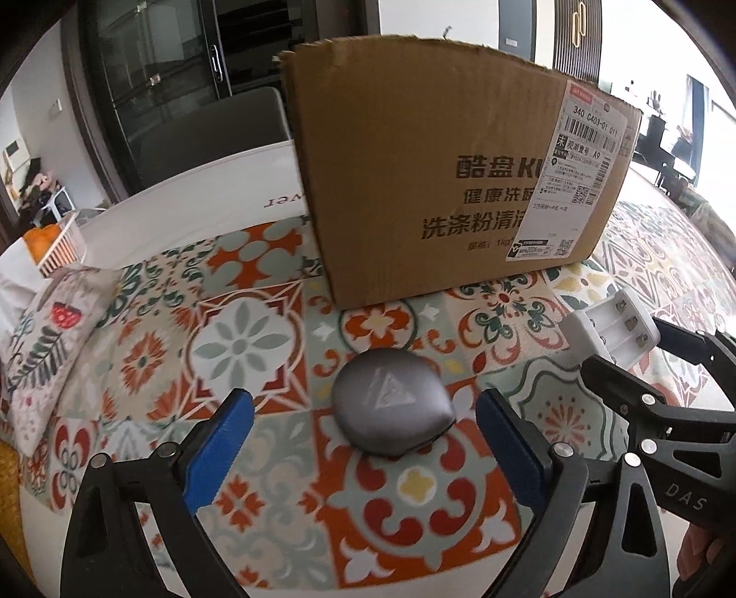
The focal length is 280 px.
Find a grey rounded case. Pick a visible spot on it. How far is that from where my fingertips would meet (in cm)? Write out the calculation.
Where the fingertips would meet: at (364, 386), depth ≈ 13.1 cm
Grey rounded case: at (391, 407), depth ≈ 12.0 cm
Forward = object depth - fingertip depth = 12.0 - 13.1 = -1.1 cm
Right of the fingertips ≈ 1.2 cm
Down from the fingertips ≈ 0.7 cm
Total distance = √(forward² + right² + down²) = √((-1.1)² + 1.2² + 0.7²) = 1.8 cm
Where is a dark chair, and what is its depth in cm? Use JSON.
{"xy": [211, 143], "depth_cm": 45.5}
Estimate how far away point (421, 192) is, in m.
0.123
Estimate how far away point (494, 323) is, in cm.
17.4
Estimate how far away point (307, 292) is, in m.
0.203
